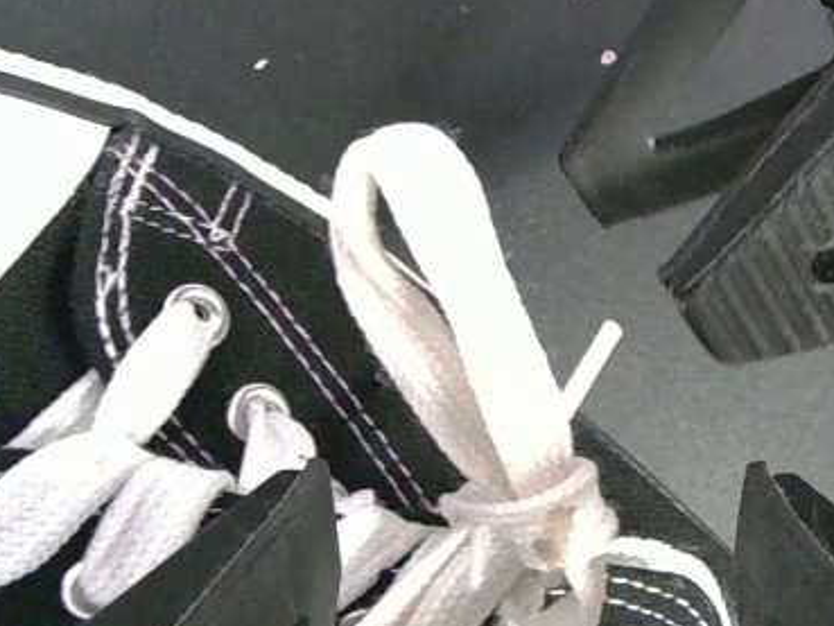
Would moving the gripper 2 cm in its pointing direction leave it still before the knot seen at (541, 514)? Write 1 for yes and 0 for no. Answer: 0
